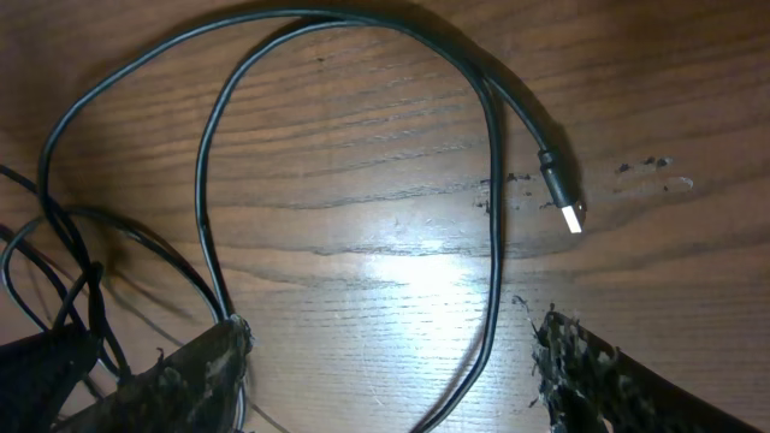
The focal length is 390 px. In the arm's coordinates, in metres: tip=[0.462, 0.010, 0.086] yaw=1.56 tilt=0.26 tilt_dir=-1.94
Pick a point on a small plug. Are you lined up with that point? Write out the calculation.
Small plug: pixel (562, 190)
Going straight down, the gripper lands at: (432, 224)
Offset right in the image: about 0.051 m
Offset up in the image: about 0.024 m
Image right, in the arm's axes = (cos(yaw), sin(yaw)) = (cos(1.56), sin(1.56)) = (0.011, 1.000)
Image up, in the arm's axes = (-sin(yaw), cos(yaw)) = (-1.000, 0.011)
Move = offset right * image right + offset up * image up = 0.051 * (0.011, 1.000) + 0.024 * (-1.000, 0.011) = (-0.023, 0.051) m
Goal = tip + move = (0.462, 0.010) + (-0.023, 0.051) = (0.439, 0.061) m
Distance to move = sqrt((-0.023)^2 + 0.051^2) = 0.056 m
Lined up (within 0.02 m)? 0.056 >= 0.02, so no
